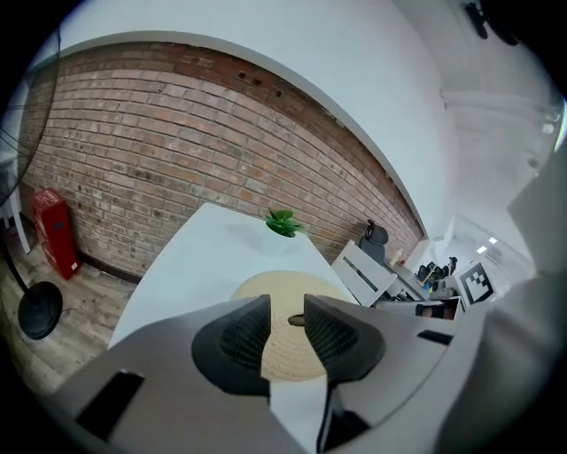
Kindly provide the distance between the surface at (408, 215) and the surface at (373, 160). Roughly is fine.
About 107 centimeters.
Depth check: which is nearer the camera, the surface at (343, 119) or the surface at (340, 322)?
The surface at (340, 322), I think.
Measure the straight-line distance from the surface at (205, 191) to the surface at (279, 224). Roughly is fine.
Approximately 45 centimeters.
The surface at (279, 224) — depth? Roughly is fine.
Around 41 centimeters.
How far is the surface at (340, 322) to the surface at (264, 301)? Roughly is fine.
Around 6 centimeters, point to point.
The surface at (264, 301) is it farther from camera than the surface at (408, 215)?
No.
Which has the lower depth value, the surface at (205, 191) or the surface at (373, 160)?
The surface at (205, 191) is closer.
